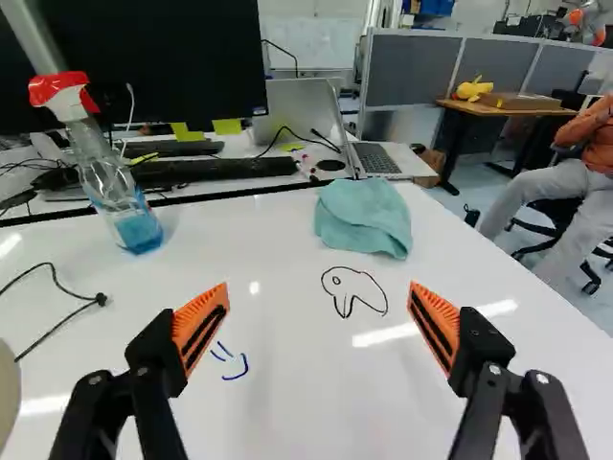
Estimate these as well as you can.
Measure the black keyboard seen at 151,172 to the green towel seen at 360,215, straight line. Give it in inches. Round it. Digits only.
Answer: 21
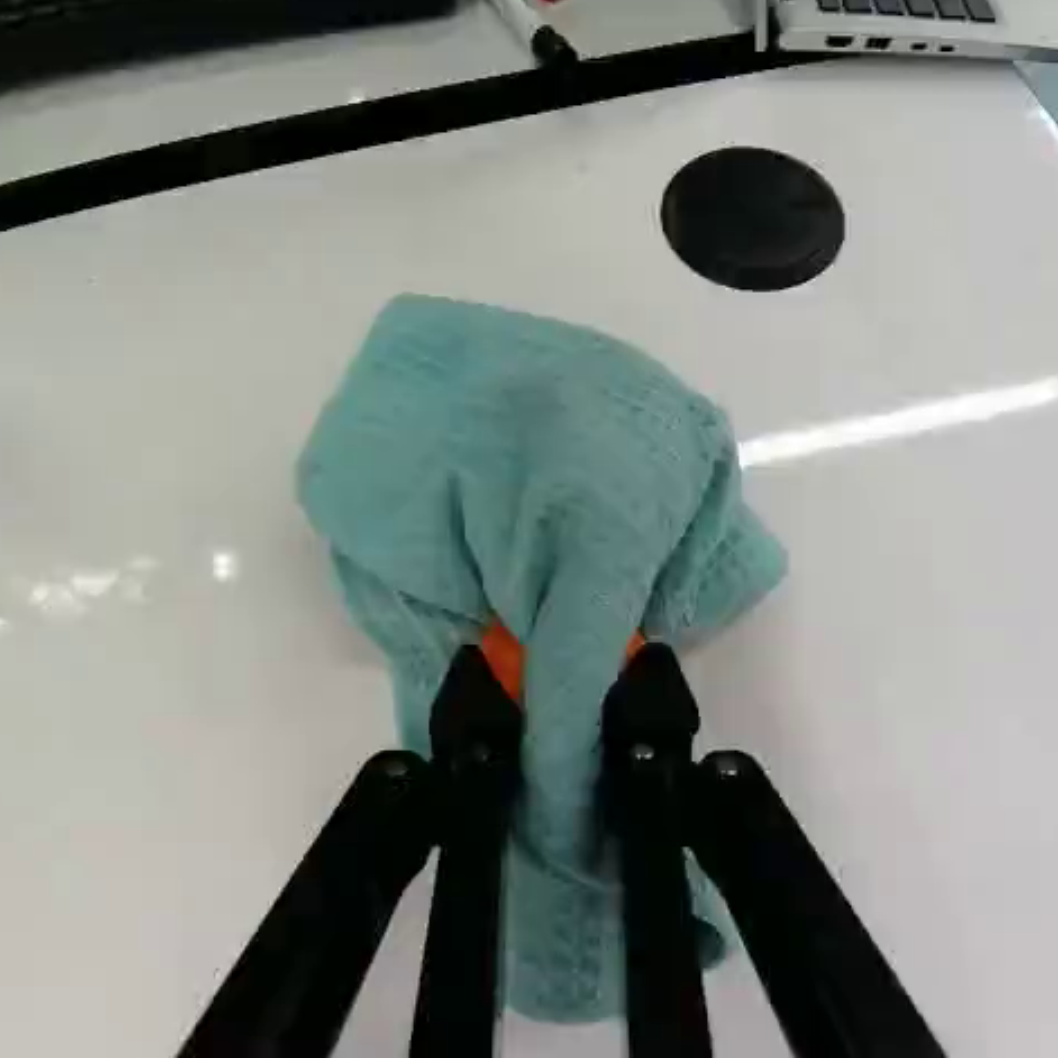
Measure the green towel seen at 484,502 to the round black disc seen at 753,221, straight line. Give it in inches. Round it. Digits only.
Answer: 9
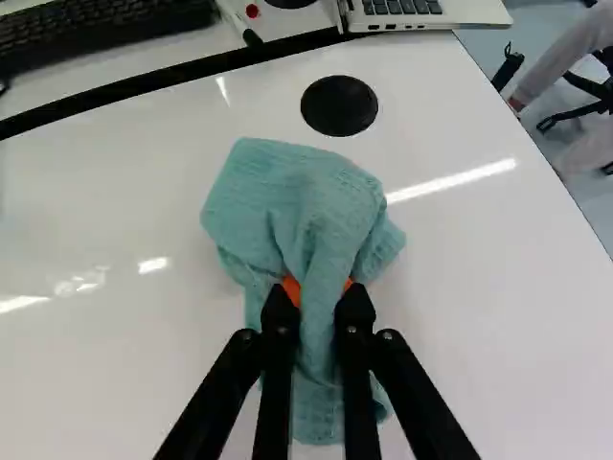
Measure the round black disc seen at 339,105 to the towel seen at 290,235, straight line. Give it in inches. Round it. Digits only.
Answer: 8
